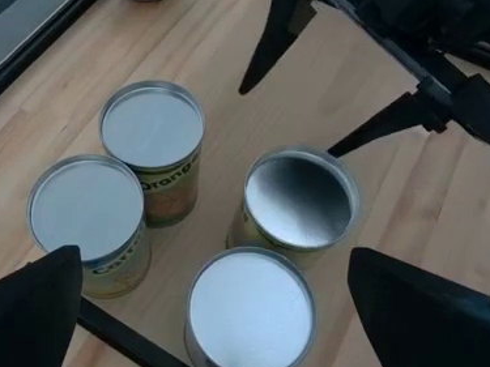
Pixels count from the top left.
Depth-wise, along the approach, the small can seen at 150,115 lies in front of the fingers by 18.2 centimeters.
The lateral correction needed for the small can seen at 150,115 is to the left.
